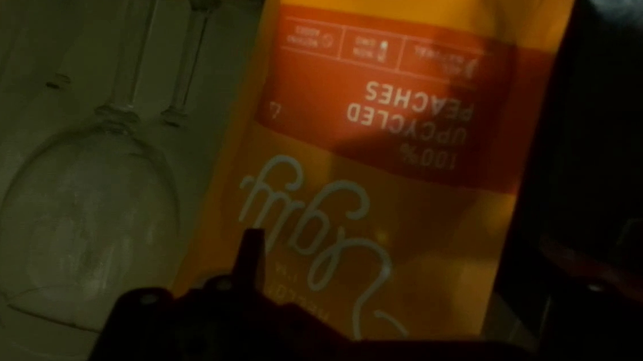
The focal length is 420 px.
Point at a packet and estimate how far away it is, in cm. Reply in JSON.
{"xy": [370, 167], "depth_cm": 13.5}
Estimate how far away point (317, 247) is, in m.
0.157
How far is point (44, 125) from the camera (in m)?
0.279
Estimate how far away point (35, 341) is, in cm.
29.5
